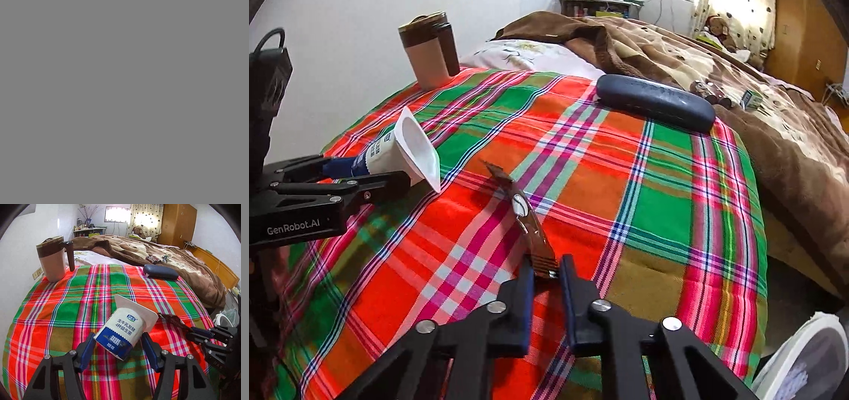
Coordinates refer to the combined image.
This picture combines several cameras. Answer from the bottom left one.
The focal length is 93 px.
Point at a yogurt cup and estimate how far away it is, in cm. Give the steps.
Location: (120, 333)
Edges: (112, 354), (138, 303)
Apparent size = √((138 - 112)² + (354 - 303)²) = 57 px
Actual size ≈ 6.1 cm
Distance from the camera = focal length · actual size / apparent size = 93 · 6.1 / 57 = 10.0 cm
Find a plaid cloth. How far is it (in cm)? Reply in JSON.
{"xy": [96, 297], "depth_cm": 19.0}
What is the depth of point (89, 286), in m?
0.213
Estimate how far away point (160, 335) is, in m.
0.145
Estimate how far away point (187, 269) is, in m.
0.666
